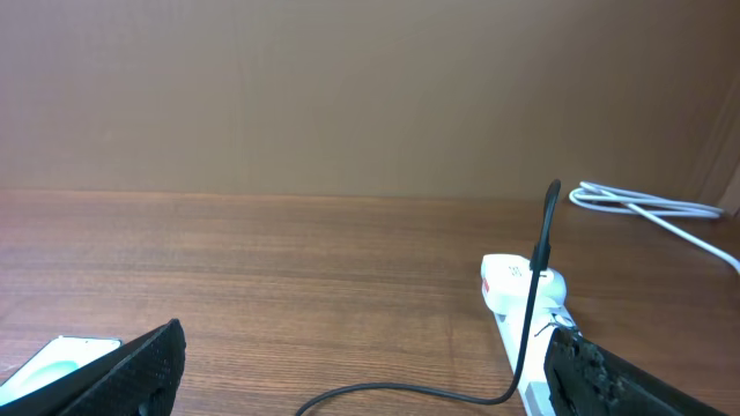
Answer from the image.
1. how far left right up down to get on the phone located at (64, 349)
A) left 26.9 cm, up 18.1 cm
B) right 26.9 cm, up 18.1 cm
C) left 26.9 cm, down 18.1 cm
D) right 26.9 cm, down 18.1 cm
C)
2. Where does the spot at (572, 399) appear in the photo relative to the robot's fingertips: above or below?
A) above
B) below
B)
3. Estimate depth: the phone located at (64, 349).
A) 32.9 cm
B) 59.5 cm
A)
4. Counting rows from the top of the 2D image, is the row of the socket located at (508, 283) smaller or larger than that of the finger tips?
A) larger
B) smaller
B)
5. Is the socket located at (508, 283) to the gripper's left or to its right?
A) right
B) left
A)
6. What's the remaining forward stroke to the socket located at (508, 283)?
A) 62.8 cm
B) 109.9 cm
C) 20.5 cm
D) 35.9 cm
C)
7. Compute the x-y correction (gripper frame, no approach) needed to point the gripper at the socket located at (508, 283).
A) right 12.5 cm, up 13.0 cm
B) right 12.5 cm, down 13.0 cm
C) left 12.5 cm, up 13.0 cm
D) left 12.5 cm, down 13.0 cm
B)
